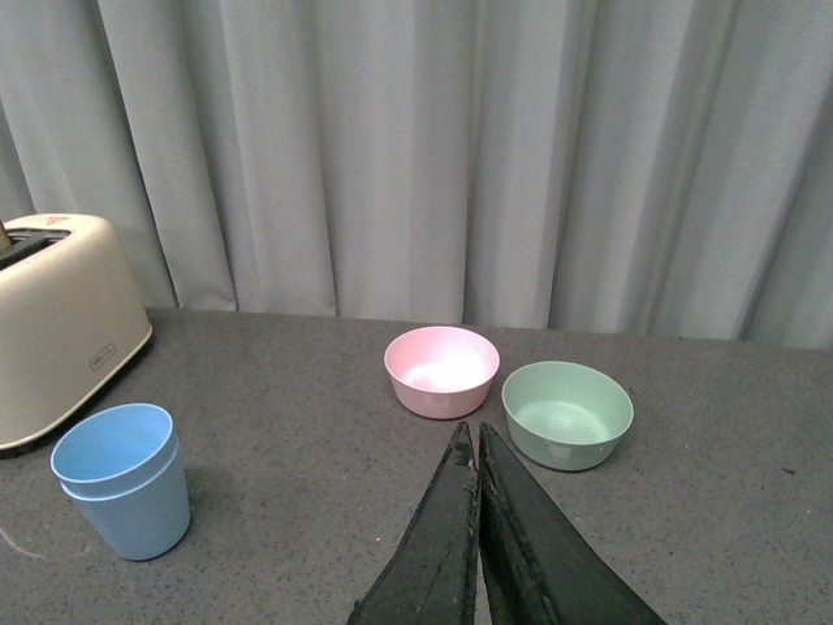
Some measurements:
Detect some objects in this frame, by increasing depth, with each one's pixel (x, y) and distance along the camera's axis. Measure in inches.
1. blue plastic cup: [121, 466]; 15.0 in
2. cream toaster: [73, 314]; 20.3 in
3. green bowl: [562, 416]; 20.5 in
4. pink bowl: [436, 371]; 23.0 in

